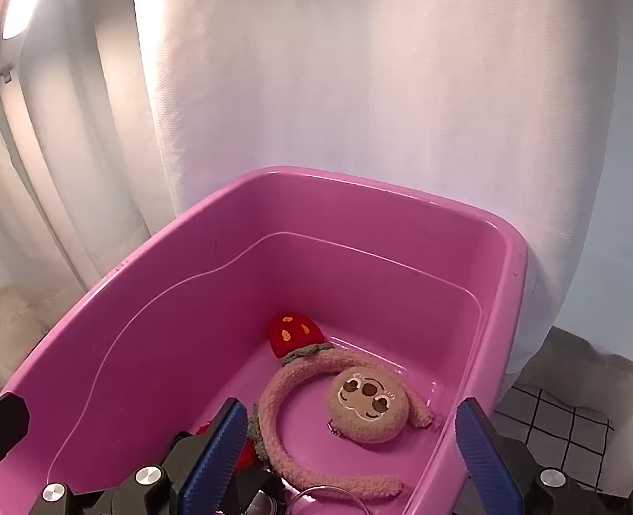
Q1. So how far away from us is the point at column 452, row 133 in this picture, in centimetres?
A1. Roughly 22.9 cm

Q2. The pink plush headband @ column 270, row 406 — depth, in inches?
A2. Roughly 11.9 in

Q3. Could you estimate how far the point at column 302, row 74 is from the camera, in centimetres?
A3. Roughly 27.9 cm

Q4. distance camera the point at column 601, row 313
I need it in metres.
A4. Roughly 0.232 m

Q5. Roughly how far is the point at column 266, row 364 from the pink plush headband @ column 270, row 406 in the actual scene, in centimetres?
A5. Roughly 7.6 cm

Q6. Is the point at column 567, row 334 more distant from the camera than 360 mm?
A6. Nope

